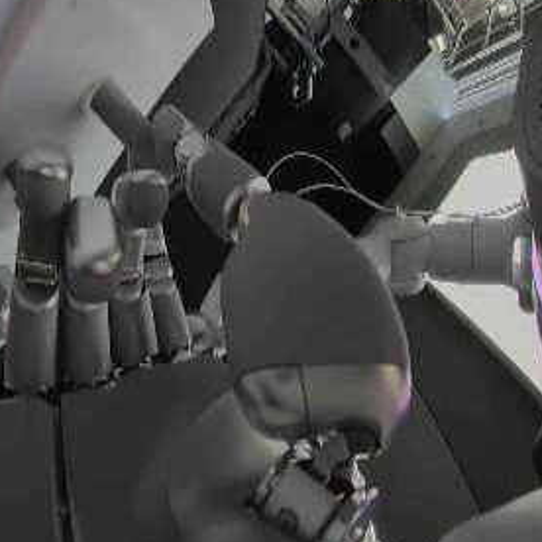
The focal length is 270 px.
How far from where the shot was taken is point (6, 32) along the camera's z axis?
0.116ft

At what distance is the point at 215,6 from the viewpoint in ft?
0.515

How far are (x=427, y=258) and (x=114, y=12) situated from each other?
21.05 inches

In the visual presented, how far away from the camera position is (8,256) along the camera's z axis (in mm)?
115

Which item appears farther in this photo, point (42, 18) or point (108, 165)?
point (108, 165)

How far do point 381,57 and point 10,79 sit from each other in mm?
1230

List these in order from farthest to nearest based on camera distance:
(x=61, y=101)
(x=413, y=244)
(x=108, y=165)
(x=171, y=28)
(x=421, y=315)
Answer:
(x=421, y=315)
(x=413, y=244)
(x=108, y=165)
(x=171, y=28)
(x=61, y=101)

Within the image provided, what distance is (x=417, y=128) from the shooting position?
9.875 ft

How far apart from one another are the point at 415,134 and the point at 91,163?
3752 mm

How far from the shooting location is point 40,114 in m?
0.071

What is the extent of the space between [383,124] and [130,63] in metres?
3.988

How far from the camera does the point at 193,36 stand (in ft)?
0.522

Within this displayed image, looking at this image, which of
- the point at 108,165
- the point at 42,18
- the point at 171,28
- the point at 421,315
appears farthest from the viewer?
the point at 421,315

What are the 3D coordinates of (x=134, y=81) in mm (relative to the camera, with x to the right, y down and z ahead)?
(-80, -92, 128)

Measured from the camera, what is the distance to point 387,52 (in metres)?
0.913

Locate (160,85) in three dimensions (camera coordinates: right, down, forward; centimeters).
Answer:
(-8.2, -11.5, 17.0)

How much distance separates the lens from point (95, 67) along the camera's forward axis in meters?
0.084

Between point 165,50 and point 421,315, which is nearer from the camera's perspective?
point 165,50

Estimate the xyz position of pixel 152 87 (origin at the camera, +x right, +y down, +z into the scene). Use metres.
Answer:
(-0.083, -0.107, 0.158)

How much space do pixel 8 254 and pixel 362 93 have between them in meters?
1.269

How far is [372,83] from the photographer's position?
3.278 feet

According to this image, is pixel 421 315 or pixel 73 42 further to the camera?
pixel 421 315

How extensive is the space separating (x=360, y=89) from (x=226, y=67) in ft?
3.153
